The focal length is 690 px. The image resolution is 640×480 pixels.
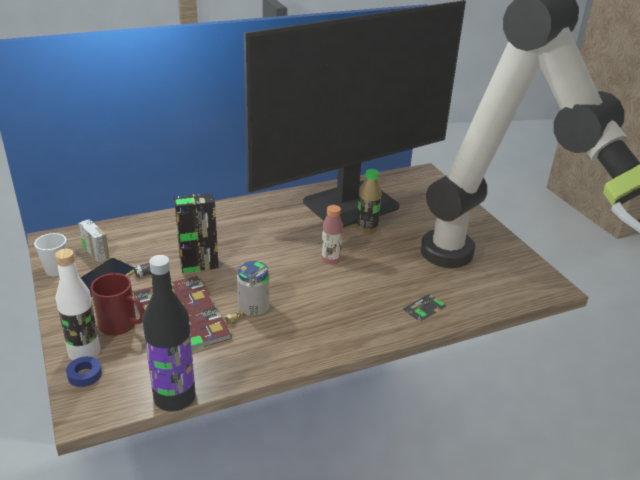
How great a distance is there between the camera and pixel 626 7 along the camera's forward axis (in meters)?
3.131

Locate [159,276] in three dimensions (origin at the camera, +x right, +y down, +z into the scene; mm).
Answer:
(-252, 57, 1082)

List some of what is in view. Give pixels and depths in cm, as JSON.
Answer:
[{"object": "bottle", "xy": [75, 309], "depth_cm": 124.2}]

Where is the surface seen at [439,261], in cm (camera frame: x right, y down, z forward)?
(27.9, 5.0, 160.4)

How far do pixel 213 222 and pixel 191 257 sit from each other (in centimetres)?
10.0

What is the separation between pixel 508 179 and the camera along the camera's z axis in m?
3.944

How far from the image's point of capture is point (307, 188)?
190.1 cm

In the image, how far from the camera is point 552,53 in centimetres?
126.6

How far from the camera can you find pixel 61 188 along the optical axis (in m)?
1.774

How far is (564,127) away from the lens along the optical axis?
4.397 feet

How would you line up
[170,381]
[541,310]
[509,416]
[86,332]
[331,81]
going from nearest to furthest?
[170,381]
[86,332]
[541,310]
[331,81]
[509,416]

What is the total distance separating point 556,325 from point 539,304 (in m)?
1.479

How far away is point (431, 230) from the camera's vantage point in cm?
168.0

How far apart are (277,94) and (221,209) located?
0.393 metres

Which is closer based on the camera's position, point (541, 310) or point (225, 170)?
point (541, 310)

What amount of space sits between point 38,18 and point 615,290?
3297mm

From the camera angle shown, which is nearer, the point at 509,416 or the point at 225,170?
the point at 225,170

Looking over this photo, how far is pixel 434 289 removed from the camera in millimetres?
1541
